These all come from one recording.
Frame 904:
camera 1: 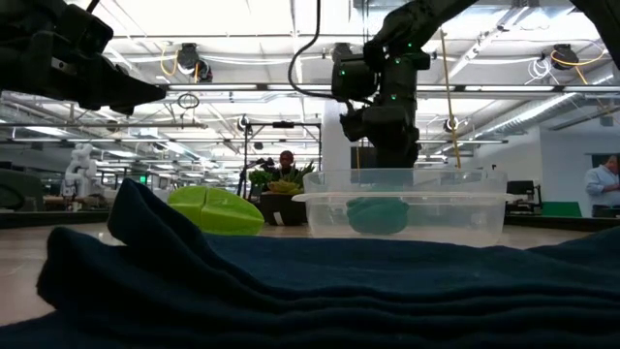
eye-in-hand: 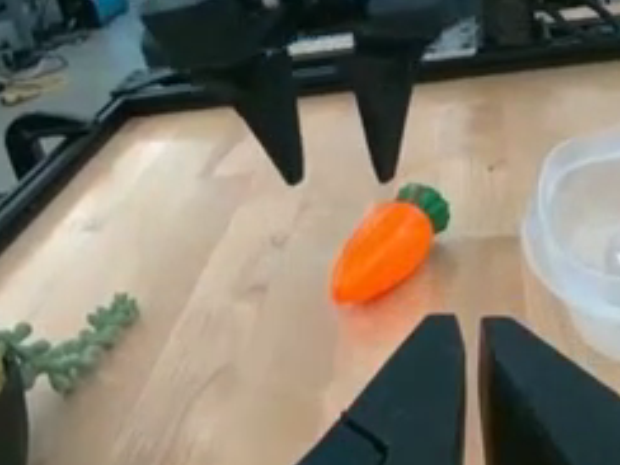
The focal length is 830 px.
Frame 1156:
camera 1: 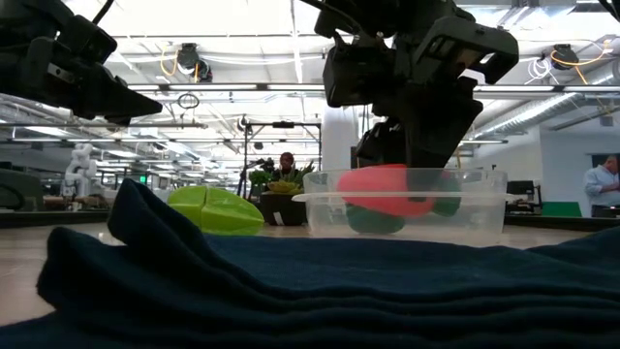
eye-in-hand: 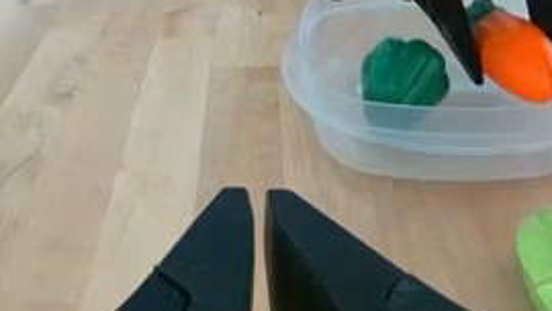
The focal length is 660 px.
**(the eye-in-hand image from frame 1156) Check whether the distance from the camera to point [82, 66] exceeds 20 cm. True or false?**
True

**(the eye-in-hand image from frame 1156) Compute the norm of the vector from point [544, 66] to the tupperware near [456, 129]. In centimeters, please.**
About 6.4 cm

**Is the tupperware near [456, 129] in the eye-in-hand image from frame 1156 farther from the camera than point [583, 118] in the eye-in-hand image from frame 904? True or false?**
False

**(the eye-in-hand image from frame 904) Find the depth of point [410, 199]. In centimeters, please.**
About 45.7 cm

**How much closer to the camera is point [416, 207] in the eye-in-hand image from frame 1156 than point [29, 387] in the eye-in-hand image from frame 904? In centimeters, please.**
6.1 cm

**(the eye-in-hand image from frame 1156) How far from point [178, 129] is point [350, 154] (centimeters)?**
About 11.1 cm

